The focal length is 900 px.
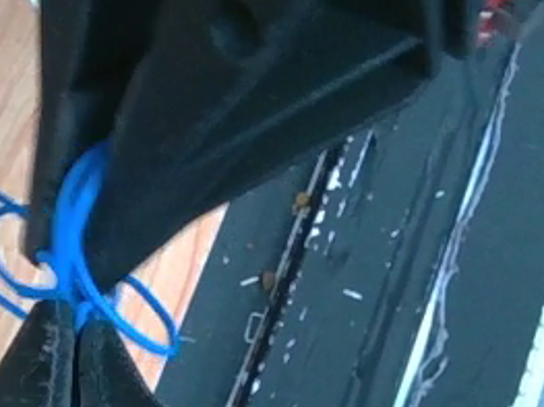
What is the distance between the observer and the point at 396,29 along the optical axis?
0.138 metres

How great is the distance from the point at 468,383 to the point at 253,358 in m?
0.099

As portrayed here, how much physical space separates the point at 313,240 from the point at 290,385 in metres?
0.063

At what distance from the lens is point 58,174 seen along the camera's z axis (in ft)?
0.502

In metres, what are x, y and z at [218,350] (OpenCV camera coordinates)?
(-0.024, 0.062, 0.378)

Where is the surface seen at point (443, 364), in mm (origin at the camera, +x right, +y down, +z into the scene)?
(72, 70, 411)

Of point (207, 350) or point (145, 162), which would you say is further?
point (207, 350)

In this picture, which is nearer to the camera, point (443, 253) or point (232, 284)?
point (232, 284)

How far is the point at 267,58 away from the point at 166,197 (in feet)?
0.121

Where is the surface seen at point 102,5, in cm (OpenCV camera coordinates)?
(-2.5, -3.0, 13.1)

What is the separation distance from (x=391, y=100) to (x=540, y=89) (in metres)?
0.325

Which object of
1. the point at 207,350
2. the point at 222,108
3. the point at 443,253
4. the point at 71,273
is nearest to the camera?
the point at 222,108

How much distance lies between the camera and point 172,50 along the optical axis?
0.120 meters

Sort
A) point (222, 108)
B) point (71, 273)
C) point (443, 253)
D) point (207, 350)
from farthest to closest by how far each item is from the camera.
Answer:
point (443, 253)
point (207, 350)
point (71, 273)
point (222, 108)

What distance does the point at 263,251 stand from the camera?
1.294 ft

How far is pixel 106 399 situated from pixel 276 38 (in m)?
0.047

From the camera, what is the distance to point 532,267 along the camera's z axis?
43.9 centimetres

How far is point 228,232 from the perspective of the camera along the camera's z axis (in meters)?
0.390

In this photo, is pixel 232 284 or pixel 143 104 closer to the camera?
pixel 143 104

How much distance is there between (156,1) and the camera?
0.143m

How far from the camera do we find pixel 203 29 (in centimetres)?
11.4

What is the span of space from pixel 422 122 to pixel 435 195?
3.3 centimetres

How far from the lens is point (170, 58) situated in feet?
0.397
